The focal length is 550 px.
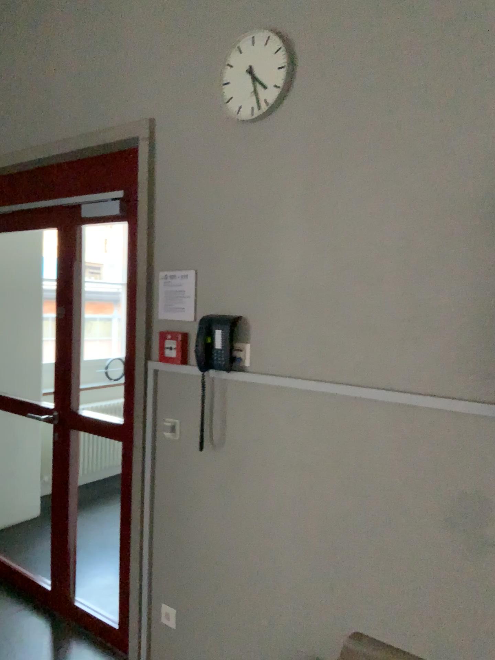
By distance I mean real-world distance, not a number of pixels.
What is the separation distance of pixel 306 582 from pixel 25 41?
3.03 metres

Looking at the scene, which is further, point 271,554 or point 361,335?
point 271,554

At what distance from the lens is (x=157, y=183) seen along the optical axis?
238 cm

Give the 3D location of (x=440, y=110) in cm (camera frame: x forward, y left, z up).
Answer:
(163, -57, 63)

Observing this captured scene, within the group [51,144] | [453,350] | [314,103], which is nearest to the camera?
[453,350]

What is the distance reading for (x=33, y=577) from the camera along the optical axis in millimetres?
3107

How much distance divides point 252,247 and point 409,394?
2.58ft

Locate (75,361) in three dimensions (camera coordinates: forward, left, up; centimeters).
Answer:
(292, 91, -20)

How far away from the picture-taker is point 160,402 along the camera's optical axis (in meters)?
2.39

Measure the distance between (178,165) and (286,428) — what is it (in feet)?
3.84

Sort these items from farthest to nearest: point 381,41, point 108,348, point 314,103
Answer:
point 108,348 → point 314,103 → point 381,41

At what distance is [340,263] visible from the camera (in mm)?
1853

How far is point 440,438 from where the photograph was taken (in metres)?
1.65

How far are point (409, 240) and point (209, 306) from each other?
0.86 m

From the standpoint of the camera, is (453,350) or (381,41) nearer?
(453,350)

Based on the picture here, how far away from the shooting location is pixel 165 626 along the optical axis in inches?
94.4

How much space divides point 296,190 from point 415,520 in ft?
3.80

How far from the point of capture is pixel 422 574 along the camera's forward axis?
1692 mm

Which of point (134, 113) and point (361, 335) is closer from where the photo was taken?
point (361, 335)

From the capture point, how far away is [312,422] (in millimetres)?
1932

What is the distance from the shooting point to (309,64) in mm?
1907

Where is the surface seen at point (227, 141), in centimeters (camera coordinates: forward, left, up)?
(214, 8, 70)

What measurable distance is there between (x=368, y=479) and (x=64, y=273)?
1.90 meters
